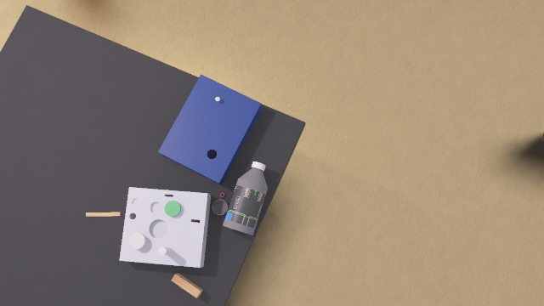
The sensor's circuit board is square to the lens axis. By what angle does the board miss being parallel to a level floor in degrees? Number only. 11
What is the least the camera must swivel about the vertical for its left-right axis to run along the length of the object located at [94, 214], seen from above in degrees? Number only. 1
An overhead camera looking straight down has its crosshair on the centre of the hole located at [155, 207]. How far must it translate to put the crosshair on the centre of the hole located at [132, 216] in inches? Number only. 2.1
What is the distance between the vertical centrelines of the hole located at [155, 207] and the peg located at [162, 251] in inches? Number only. 3.9
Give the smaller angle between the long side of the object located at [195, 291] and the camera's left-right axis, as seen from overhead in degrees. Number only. 33
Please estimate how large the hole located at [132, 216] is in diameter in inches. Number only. 0.6
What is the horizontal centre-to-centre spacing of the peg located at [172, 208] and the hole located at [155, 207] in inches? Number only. 1.5
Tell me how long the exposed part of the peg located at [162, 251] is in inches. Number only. 1.9
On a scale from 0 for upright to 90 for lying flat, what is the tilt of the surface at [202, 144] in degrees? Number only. 90
